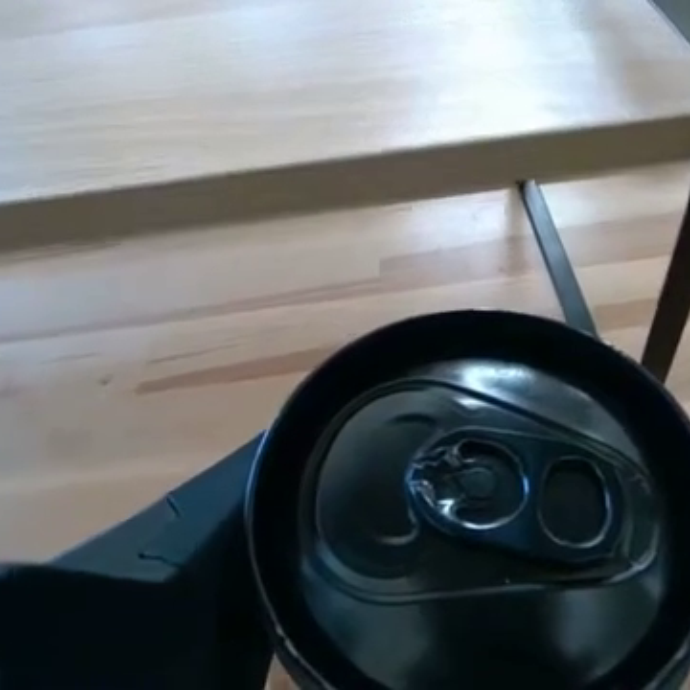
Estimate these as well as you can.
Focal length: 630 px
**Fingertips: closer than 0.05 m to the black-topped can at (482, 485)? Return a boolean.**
True

